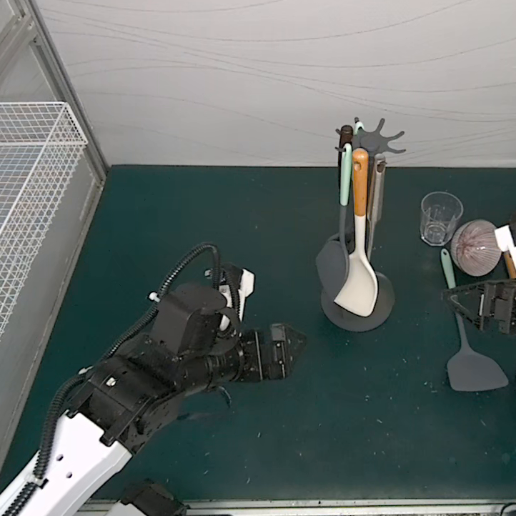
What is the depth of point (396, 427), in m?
0.860
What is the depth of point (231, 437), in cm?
85.1
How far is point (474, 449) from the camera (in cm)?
84.3
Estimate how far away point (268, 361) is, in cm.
64.3
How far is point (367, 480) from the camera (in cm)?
80.7
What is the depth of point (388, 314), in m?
0.989
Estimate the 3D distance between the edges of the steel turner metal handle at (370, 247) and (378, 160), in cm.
17.5
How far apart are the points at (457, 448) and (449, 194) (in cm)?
48.0
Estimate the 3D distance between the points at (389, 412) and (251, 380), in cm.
34.0
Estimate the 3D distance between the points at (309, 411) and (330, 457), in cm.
7.9
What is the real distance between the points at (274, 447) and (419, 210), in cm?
52.0
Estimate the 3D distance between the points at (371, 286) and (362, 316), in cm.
6.5
